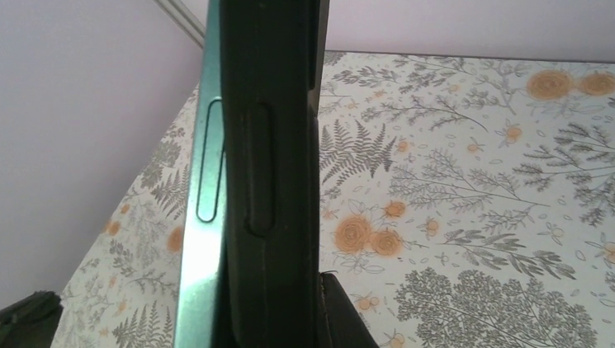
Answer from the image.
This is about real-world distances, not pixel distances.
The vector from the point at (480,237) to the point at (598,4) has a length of 23.6 centimetres.
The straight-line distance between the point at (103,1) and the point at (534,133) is 69.5 centimetres.
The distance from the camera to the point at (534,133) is 36.5 centimetres.
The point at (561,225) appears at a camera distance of 31.7 centimetres.
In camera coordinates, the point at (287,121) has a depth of 4.7 centimetres.
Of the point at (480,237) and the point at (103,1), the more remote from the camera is the point at (103,1).
